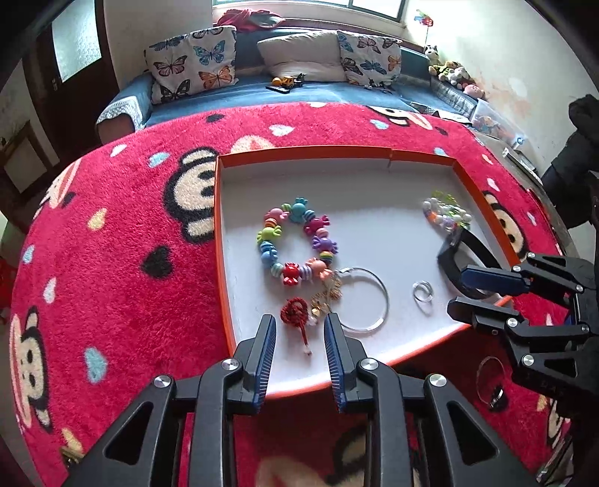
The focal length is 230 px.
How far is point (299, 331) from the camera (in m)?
0.151
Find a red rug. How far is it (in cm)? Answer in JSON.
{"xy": [115, 298], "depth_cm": 14.6}
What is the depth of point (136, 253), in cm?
16.7
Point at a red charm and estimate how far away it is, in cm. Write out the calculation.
Pixel: (315, 224)
Endpoints: (305, 232), (327, 217)
Size in pixels = sqrt((327 - 305)**2 + (232 - 217)**2) = 27 px
True size ~ 2.1 cm
Distance = focal length * true size / size in pixels = 230 * 2.1 / 27 = 17.9 cm
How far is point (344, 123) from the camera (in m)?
0.288
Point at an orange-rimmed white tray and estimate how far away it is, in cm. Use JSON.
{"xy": [371, 191], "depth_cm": 21.9}
